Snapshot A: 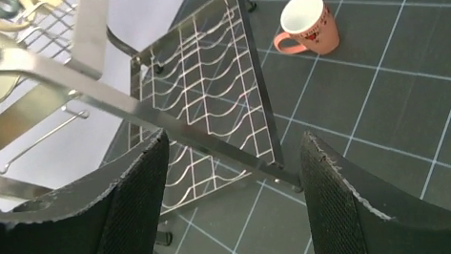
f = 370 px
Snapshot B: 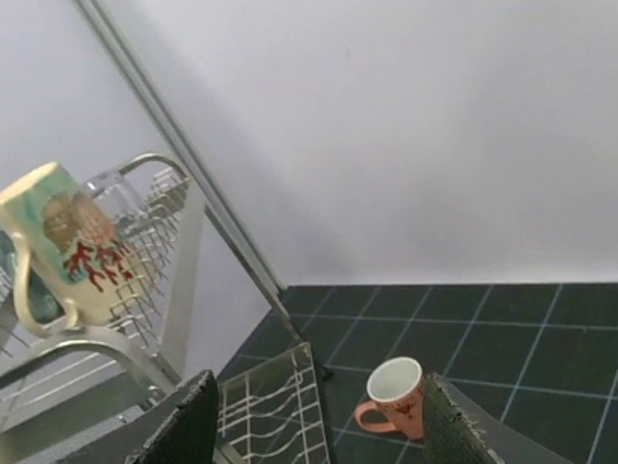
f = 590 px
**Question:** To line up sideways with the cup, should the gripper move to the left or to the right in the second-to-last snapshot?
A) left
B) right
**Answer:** B

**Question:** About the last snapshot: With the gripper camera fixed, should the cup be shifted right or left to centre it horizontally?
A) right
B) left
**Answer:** A

